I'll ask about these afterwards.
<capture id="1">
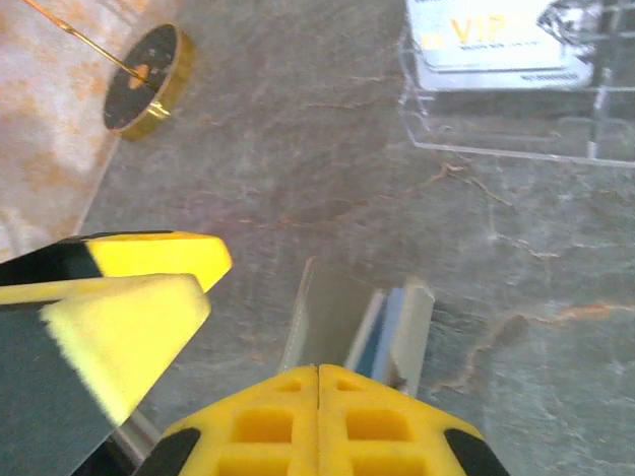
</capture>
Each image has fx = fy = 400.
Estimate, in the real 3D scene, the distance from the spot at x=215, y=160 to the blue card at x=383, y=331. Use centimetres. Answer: 27.5
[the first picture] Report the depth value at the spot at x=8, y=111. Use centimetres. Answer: 50.0
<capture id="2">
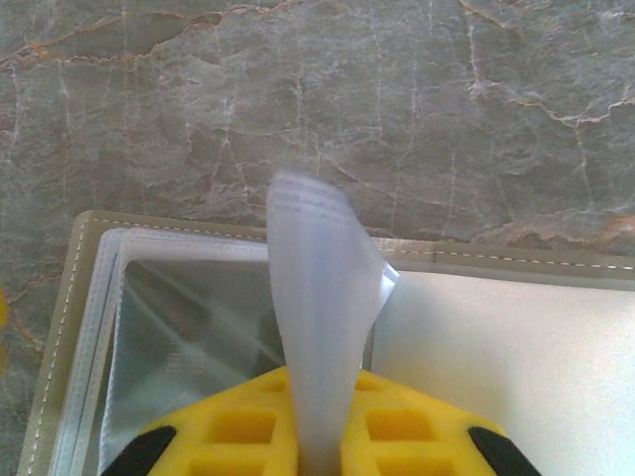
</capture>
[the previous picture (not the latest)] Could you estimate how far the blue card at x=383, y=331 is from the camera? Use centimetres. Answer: 15.5
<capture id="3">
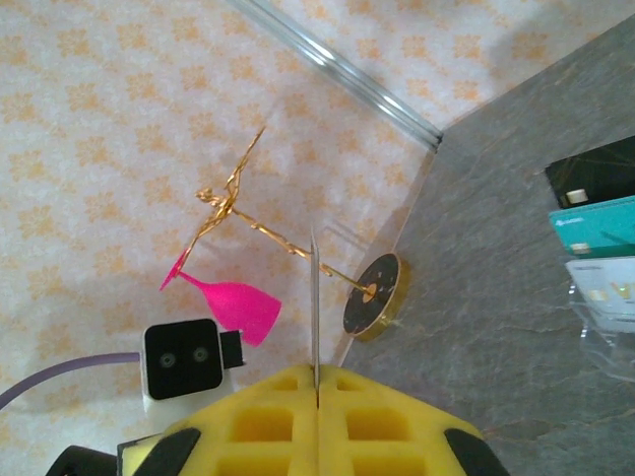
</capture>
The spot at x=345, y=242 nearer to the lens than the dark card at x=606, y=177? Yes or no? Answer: no
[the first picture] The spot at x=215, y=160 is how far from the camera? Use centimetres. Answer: 37.5
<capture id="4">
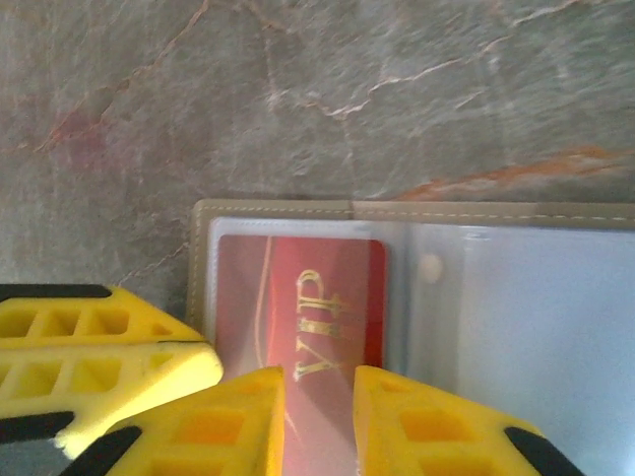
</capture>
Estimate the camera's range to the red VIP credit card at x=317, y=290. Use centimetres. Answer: 10.7
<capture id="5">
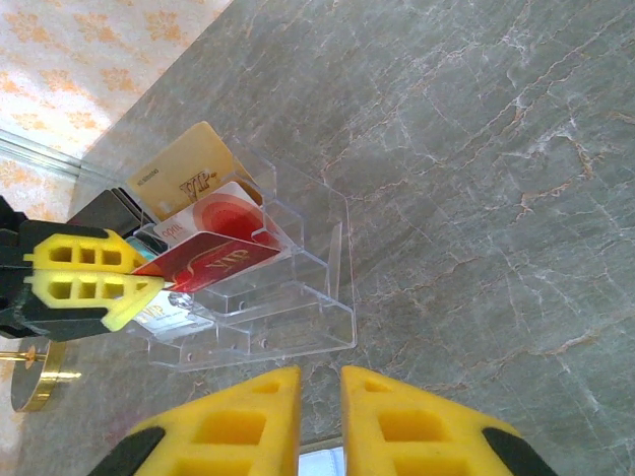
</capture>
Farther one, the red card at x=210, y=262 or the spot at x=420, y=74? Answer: spot at x=420, y=74
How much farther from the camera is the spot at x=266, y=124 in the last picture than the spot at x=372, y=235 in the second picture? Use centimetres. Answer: 26.5
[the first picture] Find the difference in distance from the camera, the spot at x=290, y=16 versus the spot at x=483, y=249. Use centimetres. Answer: 16.8
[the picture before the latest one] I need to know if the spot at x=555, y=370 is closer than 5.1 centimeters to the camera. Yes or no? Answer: no
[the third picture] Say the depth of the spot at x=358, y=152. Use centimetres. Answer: 81.8
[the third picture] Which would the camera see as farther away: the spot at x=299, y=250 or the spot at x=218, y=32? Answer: spot at x=218, y=32
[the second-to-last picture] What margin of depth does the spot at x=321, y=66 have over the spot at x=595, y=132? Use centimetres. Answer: 3.6
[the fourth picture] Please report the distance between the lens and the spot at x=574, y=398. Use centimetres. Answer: 7.6
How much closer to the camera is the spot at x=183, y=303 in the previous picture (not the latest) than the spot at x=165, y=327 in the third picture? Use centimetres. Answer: 8.2
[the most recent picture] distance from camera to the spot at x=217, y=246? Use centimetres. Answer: 20.4
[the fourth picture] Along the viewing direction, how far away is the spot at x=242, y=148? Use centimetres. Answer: 13.0
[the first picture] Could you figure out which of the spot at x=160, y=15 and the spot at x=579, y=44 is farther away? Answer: spot at x=160, y=15
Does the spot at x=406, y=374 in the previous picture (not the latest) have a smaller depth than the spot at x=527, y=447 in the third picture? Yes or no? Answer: yes
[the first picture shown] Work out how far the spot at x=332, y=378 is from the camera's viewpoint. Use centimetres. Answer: 8.3
